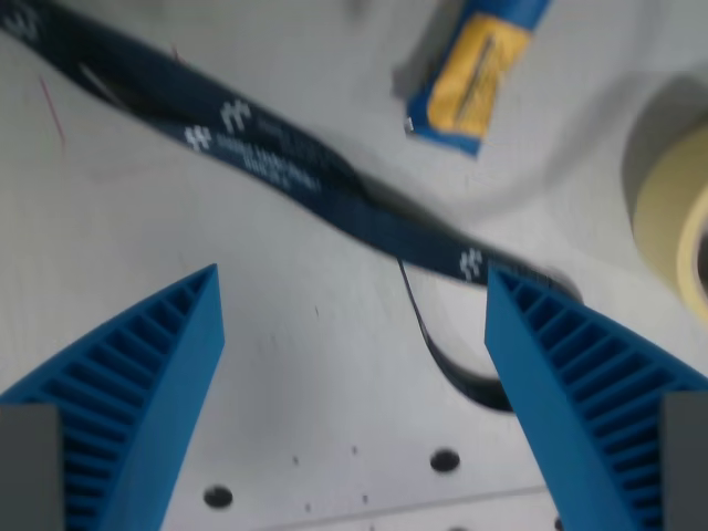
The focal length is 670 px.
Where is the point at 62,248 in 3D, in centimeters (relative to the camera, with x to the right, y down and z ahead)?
(-15.1, -1.2, 34.6)

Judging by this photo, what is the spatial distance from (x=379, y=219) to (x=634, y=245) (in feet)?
0.446

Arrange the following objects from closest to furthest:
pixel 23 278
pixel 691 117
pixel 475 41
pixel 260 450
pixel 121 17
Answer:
pixel 475 41, pixel 121 17, pixel 691 117, pixel 23 278, pixel 260 450

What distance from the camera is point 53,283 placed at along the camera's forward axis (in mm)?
353

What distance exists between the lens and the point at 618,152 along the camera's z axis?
1.086ft

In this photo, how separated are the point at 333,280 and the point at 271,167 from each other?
0.228 feet

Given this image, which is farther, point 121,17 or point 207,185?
point 207,185

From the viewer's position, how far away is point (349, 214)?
326 mm

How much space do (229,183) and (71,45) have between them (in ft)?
0.301

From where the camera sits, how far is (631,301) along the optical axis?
36.3 centimetres

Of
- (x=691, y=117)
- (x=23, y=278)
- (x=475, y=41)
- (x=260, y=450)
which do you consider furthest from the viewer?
(x=260, y=450)

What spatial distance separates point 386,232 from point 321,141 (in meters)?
0.055

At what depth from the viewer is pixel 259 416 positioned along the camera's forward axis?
15.33 inches

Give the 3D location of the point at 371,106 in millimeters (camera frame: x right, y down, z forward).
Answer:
(6, -79, 320)

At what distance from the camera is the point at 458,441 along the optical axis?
1.308 ft

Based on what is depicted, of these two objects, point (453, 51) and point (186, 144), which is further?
point (186, 144)

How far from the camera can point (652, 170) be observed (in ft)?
1.095

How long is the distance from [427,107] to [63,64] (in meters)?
0.165

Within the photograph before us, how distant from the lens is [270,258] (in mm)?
350

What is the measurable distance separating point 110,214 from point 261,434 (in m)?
0.153

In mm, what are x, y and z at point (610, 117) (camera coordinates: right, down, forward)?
(121, -75, 324)

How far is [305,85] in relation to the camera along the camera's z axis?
316 millimetres

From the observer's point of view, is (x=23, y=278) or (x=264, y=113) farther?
(x=23, y=278)
